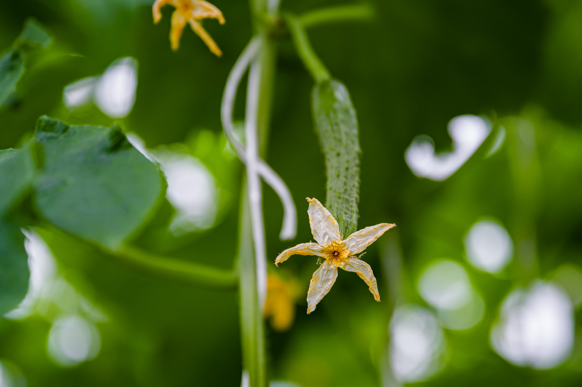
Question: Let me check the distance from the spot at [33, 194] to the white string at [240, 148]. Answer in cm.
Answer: approximately 8.2cm

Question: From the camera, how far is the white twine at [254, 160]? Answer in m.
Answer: approximately 0.279m

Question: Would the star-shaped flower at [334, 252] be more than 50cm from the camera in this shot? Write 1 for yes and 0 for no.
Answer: 0

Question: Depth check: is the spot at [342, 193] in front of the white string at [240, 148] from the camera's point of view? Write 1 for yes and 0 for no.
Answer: 1

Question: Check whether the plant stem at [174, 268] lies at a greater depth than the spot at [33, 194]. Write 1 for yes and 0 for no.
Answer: 1

